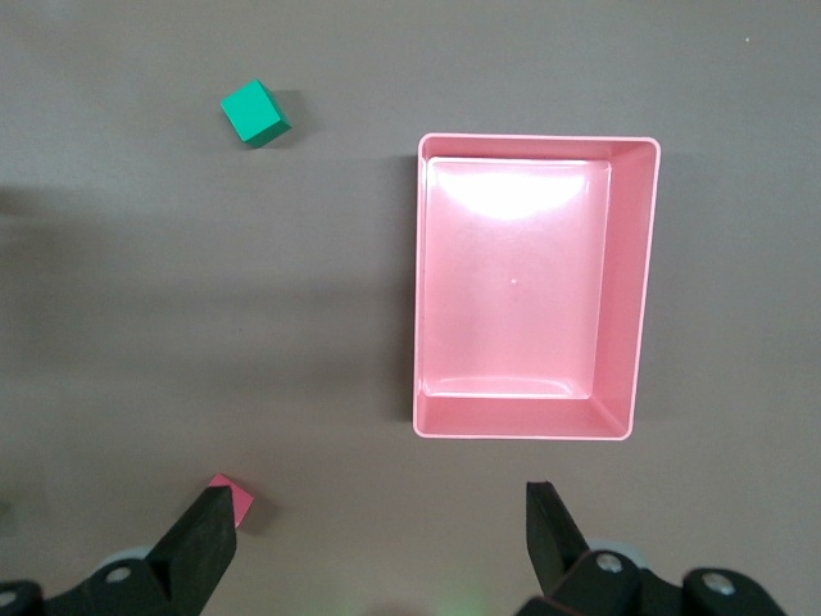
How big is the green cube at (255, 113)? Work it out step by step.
Actual size ≈ 5.5 cm
Edges: (233, 127), (276, 102)
Size in pixels = √((276 − 233)² + (127 − 102)²) = 50 px
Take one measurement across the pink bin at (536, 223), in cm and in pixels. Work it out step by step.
Actual size ≈ 32.5 cm
Edges: (533, 438), (539, 136)
Size in pixels = √((539 − 533)² + (438 − 136)²) = 302 px
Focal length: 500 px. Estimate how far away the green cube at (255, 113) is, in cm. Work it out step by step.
Depth = focal length × actual size / size in pixels = 500 × 5.5 / 50 = 55.0 cm
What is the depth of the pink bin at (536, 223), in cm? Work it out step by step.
Depth = focal length × actual size / size in pixels = 500 × 32.5 / 302 = 53.8 cm
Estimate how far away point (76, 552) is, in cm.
69.4
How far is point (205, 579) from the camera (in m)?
0.129
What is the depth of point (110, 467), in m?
0.668
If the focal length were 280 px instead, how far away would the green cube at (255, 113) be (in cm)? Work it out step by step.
Depth = focal length × actual size / size in pixels = 280 × 5.5 / 50 = 30.8 cm
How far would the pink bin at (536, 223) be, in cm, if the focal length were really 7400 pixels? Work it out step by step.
Depth = focal length × actual size / size in pixels = 7400 × 32.5 / 302 = 796.4 cm
